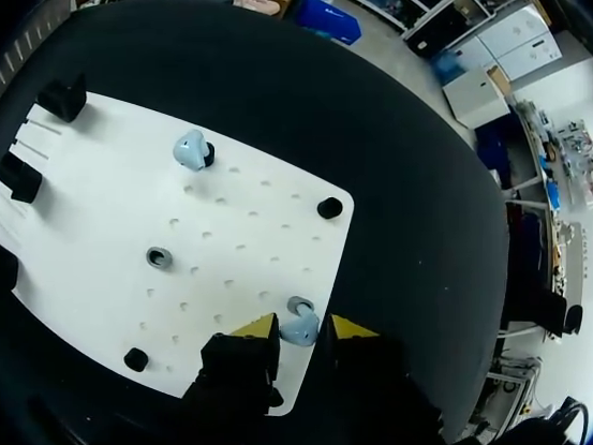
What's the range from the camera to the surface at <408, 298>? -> about 16.5 cm
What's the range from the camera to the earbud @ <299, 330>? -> about 9.1 cm
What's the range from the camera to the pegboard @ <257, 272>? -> about 12.0 cm
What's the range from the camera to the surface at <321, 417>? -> about 12.1 cm
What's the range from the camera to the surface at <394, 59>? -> about 157.6 cm
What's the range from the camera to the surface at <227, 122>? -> about 13.7 cm
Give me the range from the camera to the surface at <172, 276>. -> about 10.4 cm
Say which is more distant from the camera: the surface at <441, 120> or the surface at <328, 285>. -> the surface at <441, 120>
